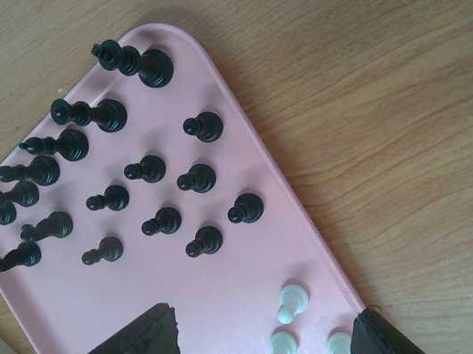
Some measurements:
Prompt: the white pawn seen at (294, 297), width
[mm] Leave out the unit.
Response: 14

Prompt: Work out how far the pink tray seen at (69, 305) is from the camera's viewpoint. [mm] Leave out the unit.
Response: 242

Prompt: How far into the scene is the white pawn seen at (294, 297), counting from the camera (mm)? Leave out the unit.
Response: 181

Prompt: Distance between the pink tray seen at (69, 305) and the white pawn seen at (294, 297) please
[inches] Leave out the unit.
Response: 6.5

